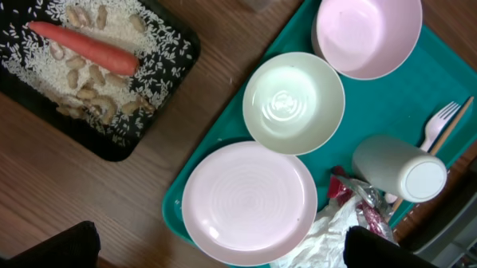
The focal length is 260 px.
Operator: In an unaltered print of this photo, which half, right or left, should you tell a friend to check for the part of the teal tray at pixel (392, 103)?
Robot: Right.
Operator: If this photo were placed immediately to the right of another photo, would the teal tray at pixel (392, 103) be closer to the join than to this photo's outer edge?
Robot: No.
